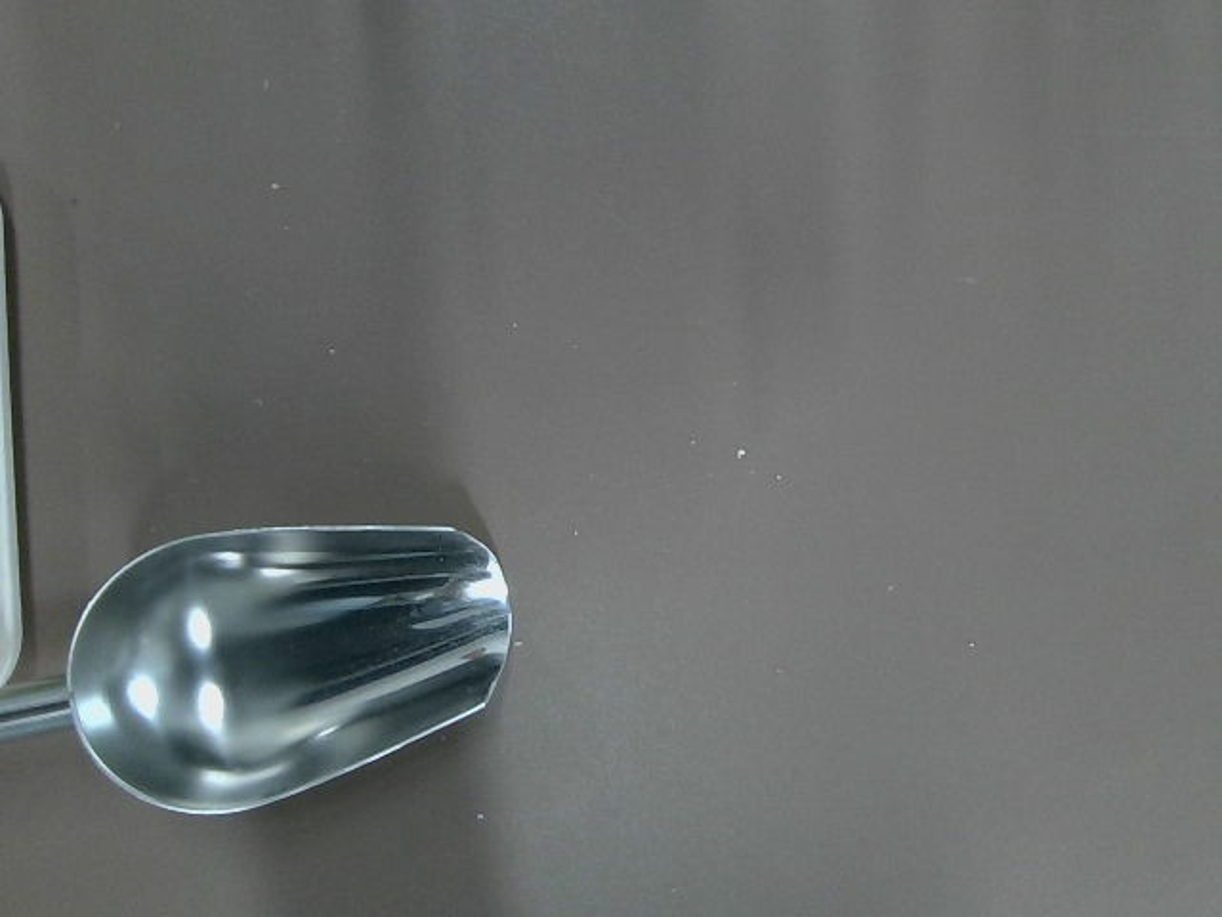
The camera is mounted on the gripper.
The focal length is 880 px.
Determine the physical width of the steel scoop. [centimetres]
9.3 centimeters

